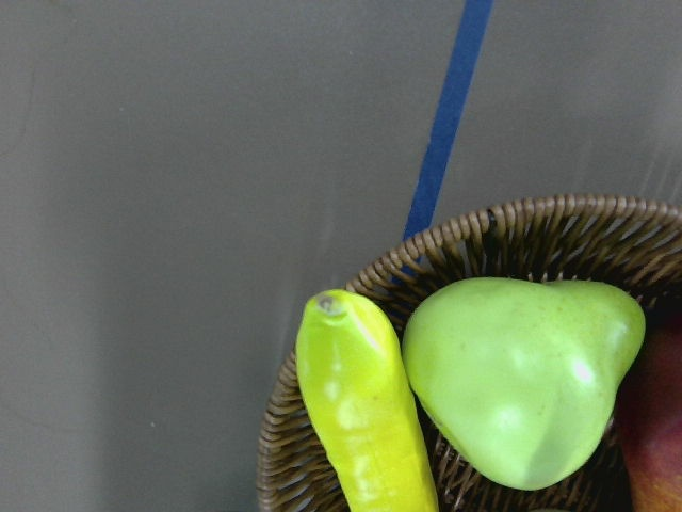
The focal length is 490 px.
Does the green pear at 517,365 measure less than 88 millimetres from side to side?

Yep.

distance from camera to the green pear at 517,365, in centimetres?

14.8 centimetres.

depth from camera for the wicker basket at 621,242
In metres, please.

0.173 metres.

